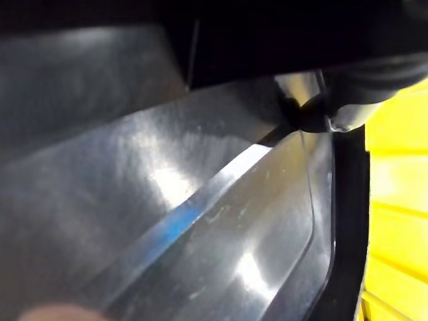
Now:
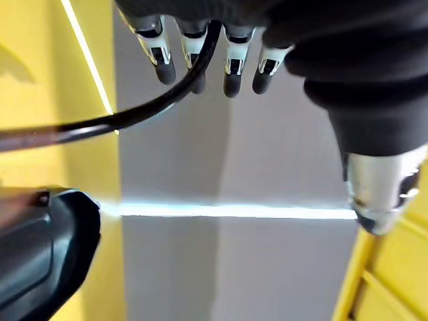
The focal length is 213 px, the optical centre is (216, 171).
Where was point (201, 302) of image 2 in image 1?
out of view
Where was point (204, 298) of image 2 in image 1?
out of view
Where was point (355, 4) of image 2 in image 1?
on the gripper
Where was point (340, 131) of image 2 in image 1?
on the gripper
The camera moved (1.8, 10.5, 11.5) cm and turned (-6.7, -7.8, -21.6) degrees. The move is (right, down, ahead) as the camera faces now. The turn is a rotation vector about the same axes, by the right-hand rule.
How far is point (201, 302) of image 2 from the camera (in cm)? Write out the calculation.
In image 1: out of view, so can't triangulate
Estimated depth ≈ 81.4 cm
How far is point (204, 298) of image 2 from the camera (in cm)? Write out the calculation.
In image 1: out of view, so can't triangulate
Estimated depth ≈ 81.1 cm
